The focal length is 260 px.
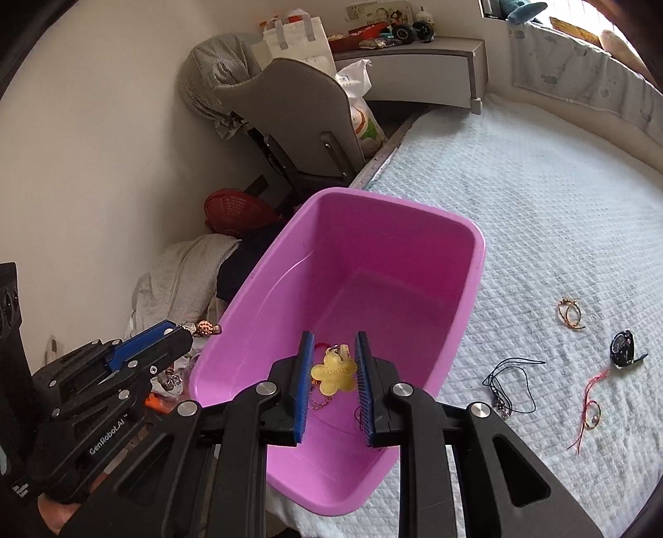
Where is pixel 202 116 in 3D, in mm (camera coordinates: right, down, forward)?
(-548, -701, 804)

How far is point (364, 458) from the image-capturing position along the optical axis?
322 mm

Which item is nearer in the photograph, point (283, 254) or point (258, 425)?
point (258, 425)

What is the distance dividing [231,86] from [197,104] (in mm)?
393

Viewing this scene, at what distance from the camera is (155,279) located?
0.819 m

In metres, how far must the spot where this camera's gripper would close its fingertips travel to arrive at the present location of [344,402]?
0.299

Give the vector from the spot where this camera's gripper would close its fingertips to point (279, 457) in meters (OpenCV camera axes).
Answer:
(-0.062, 0.164, 0.109)

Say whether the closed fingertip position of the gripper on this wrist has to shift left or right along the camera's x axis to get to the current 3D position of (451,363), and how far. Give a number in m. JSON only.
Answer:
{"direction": "right", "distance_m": 0.105}

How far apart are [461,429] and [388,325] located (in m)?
0.368

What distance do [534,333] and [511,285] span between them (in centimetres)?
9.9

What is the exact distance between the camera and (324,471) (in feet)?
0.804

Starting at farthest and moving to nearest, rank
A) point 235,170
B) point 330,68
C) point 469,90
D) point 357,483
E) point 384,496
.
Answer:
point 235,170
point 330,68
point 469,90
point 384,496
point 357,483

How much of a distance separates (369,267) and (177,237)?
38.36 inches

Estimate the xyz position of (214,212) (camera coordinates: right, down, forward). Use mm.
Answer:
(-498, -298, 968)

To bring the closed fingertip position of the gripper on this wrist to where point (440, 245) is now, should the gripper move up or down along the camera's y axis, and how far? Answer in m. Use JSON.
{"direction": "up", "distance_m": 0.086}

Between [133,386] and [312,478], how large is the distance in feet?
0.725

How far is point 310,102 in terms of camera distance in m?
0.528

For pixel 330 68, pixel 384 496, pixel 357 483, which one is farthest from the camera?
pixel 330 68

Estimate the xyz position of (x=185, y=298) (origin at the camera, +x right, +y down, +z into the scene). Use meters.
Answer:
(-0.524, 0.057, 0.796)

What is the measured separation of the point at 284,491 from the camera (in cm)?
18.2

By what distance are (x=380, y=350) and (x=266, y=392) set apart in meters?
0.357

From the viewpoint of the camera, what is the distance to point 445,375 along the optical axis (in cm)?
20.1

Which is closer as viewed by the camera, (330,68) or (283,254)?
(283,254)

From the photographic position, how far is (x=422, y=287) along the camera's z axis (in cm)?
42.1

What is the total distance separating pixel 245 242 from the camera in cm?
83.5

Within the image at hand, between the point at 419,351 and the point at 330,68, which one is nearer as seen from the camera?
the point at 419,351

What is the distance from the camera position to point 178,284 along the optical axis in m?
0.803
